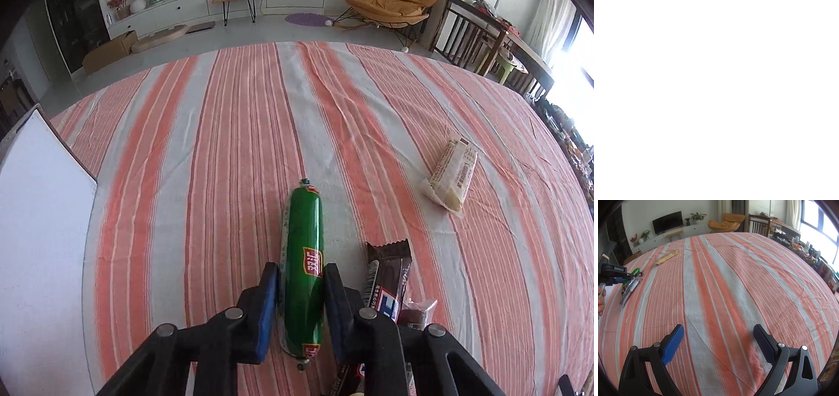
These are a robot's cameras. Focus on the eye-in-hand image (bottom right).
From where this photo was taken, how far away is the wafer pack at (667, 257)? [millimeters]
251 millimeters
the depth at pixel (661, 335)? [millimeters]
111 millimeters
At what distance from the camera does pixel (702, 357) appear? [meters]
0.095 meters
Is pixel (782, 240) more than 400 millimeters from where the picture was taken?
yes
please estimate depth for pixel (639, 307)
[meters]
0.143 meters
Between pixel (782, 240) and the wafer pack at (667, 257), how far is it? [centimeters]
83.5 centimeters
